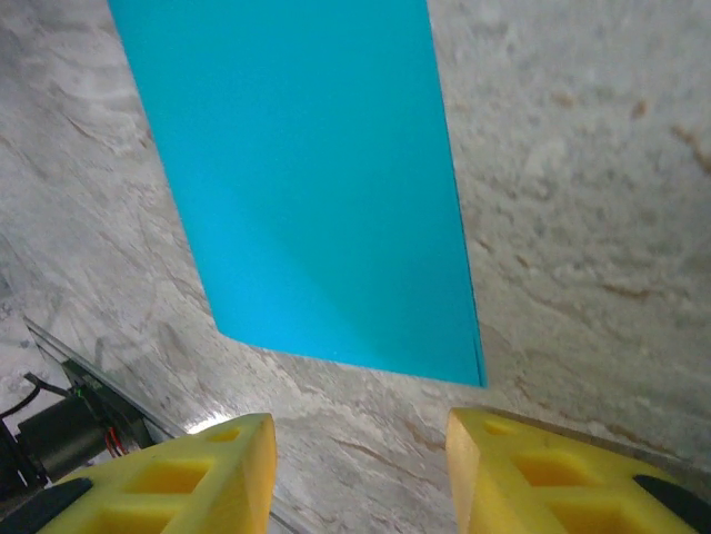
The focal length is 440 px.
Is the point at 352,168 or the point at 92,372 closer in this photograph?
the point at 352,168

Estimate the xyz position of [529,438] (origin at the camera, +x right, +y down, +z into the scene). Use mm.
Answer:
(30, 30, 76)

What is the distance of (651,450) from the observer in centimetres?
7.2

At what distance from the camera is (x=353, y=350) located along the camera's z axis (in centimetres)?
11.5

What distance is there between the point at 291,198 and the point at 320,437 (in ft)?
0.290

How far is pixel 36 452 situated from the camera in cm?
35.9

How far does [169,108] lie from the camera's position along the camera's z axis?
0.127m

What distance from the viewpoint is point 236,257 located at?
0.136 meters

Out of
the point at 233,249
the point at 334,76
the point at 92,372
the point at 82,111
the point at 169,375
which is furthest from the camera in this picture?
the point at 92,372

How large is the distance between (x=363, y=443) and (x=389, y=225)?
7.6 centimetres

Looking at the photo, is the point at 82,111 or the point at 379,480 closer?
the point at 379,480

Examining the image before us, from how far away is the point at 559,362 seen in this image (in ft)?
0.253

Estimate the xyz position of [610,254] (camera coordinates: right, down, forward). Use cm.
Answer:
(3.8, -0.2, 6.4)

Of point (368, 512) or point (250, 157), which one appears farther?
point (368, 512)

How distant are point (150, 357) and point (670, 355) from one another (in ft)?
0.849

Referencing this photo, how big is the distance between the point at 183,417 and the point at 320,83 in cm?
23.8

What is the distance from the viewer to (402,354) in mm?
103

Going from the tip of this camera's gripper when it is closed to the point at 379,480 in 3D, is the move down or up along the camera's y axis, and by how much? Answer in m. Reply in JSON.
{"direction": "down", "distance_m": 0.032}

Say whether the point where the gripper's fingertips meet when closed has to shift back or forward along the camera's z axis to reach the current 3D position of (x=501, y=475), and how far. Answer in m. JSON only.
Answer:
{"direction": "back", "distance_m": 0.028}

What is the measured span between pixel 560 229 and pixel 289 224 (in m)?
0.066

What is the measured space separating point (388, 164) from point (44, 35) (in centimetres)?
16.7

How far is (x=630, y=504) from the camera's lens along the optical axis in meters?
0.057

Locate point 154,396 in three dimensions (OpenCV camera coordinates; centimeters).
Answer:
(-13.5, 8.6, 28.9)

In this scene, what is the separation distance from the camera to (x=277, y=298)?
12.9 centimetres

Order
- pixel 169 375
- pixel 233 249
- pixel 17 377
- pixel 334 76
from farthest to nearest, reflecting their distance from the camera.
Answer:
pixel 17 377 > pixel 169 375 > pixel 233 249 > pixel 334 76

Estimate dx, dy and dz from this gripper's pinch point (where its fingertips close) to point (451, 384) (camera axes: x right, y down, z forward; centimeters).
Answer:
(2.0, -0.9, 0.4)

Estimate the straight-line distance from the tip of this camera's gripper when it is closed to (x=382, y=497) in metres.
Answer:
0.060
